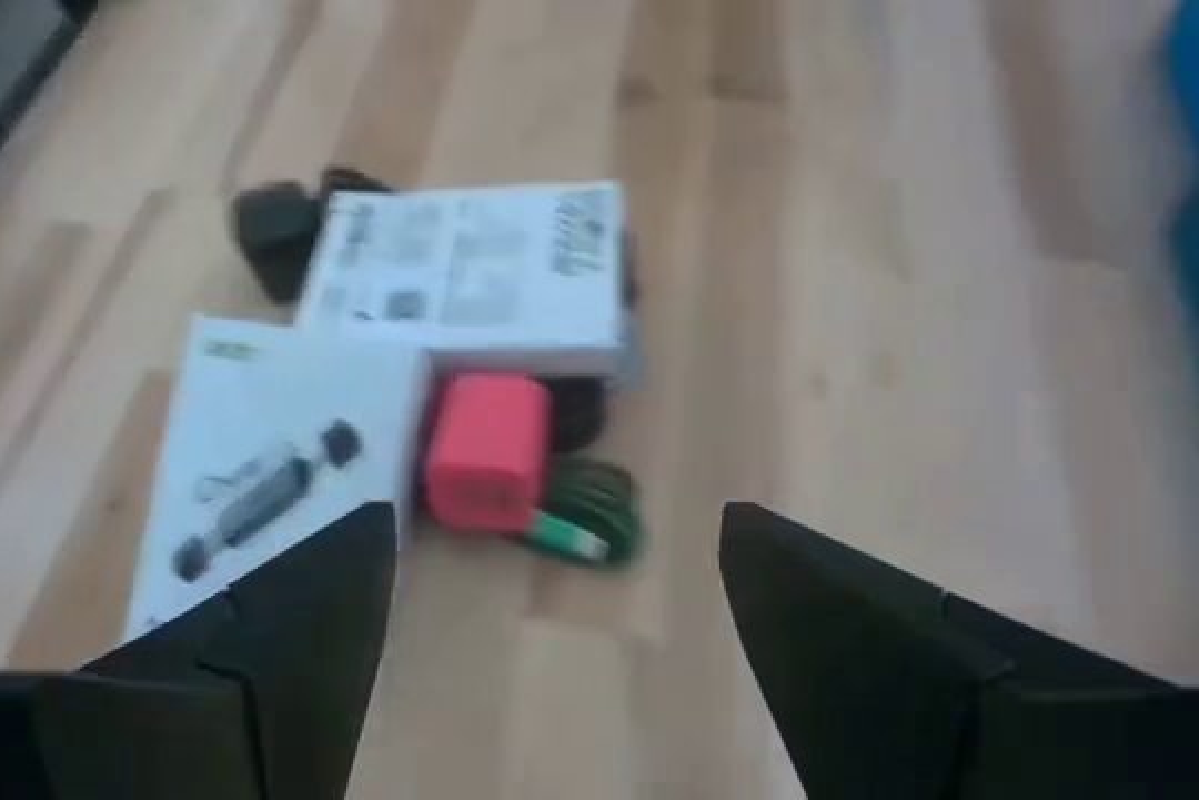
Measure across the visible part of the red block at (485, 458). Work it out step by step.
Actual size ≈ 5.0 cm
Edges: (479, 529), (494, 372)
Apparent size = √((494 − 479)² + (529 − 372)²) = 158 px
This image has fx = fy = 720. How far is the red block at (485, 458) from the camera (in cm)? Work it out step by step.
Distance from the camera = focal length × actual size / apparent size = 720 × 5.0 / 158 = 22.8 cm
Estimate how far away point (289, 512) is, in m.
0.23
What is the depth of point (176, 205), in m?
0.35
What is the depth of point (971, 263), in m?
0.29
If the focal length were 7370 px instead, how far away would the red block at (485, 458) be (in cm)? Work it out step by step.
Distance from the camera = focal length × actual size / apparent size = 7370 × 5.0 / 158 = 233.2 cm
